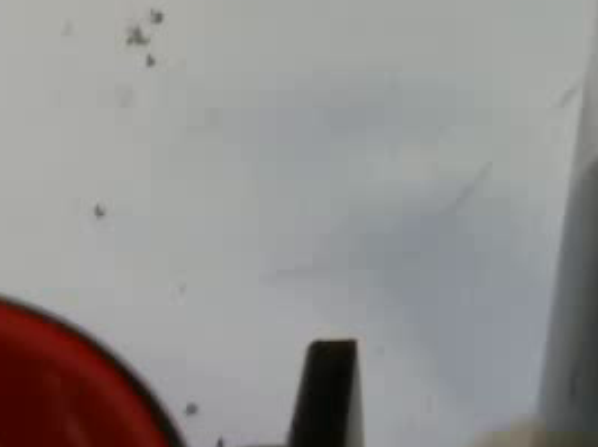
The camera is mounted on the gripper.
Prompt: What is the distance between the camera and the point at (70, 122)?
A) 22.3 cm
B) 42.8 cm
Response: B

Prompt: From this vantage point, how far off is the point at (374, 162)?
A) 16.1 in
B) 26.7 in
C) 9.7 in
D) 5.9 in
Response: A

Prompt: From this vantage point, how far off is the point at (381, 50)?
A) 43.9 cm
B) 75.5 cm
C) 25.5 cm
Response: A

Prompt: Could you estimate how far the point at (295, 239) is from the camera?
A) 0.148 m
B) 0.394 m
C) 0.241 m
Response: B

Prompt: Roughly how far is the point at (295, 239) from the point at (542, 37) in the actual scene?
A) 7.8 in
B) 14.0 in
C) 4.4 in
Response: C

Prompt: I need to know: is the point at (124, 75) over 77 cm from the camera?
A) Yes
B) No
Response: B

